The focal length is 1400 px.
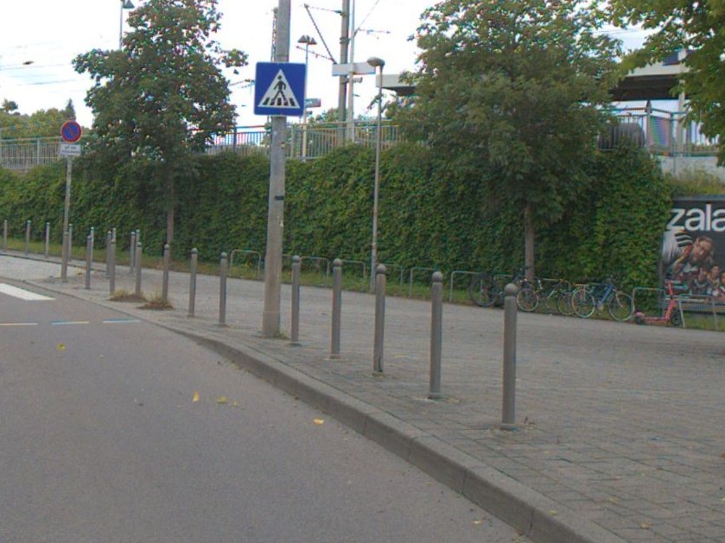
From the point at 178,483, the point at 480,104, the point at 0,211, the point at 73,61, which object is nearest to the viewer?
the point at 178,483

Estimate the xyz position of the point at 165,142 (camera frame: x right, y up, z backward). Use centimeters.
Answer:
(-612, 382, -4316)

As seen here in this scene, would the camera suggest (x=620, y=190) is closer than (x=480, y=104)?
No

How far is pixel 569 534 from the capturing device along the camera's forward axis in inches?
261

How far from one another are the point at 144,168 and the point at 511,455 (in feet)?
118

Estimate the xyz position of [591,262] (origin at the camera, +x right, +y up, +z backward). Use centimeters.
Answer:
(605, 24, -3810)

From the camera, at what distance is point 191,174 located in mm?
43089

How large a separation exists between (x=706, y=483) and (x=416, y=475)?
1681 mm

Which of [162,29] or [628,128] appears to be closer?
[628,128]

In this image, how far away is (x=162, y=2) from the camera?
4353cm

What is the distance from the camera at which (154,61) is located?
4352cm

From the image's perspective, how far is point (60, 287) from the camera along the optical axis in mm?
24992

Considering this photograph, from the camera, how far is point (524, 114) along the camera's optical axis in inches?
1448

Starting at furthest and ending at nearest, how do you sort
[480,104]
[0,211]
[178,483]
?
[0,211] > [480,104] > [178,483]

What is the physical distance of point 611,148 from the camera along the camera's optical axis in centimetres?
3875

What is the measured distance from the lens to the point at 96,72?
4322 cm

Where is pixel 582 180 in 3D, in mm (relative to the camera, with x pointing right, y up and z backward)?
(5706, 2281, -37308)

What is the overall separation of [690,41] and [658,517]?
14.0 metres

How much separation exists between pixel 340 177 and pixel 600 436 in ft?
112

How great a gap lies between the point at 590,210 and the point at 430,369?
26.2 m

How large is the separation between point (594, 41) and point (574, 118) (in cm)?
256

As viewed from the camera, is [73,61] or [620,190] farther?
[73,61]

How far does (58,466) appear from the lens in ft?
27.0
